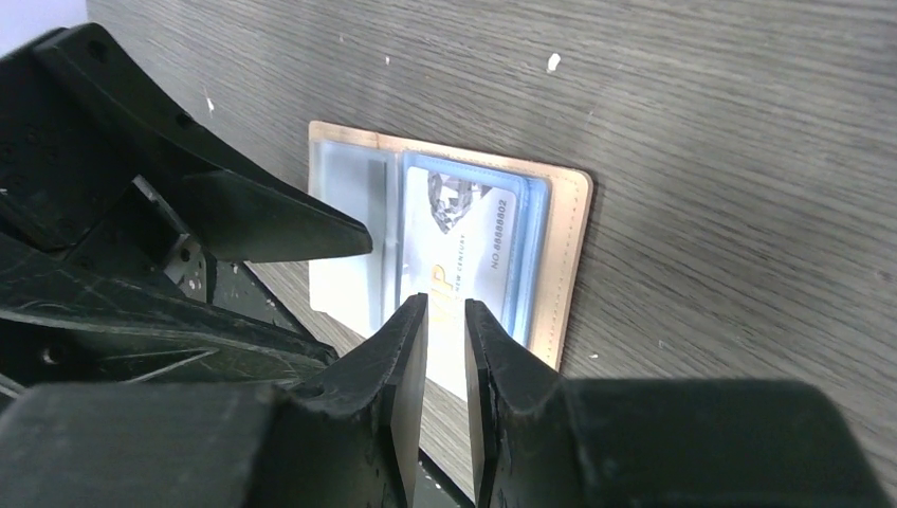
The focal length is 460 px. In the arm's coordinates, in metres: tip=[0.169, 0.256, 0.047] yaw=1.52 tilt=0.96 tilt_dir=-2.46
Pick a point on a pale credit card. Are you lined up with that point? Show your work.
Pale credit card: at (459, 214)
Going straight down, the gripper lands at: (496, 289)
Gap right in the image: about -0.017 m
Gap up in the image: about 0.026 m
Image right, in the arm's axes = (cos(yaw), sin(yaw)) = (cos(1.52), sin(1.52)) = (0.051, 0.999)
Image up, in the arm's axes = (-sin(yaw), cos(yaw)) = (-0.999, 0.051)
Move = gap right * image right + gap up * image up = -0.017 * (0.051, 0.999) + 0.026 * (-0.999, 0.051) = (-0.027, -0.016) m
New position = tip + move = (0.169, 0.256) + (-0.027, -0.016) = (0.142, 0.240) m
Distance to move = sqrt((-0.027)^2 + (-0.016)^2) = 0.031 m
Lined up (within 0.02 m)? 0.031 >= 0.02, so no
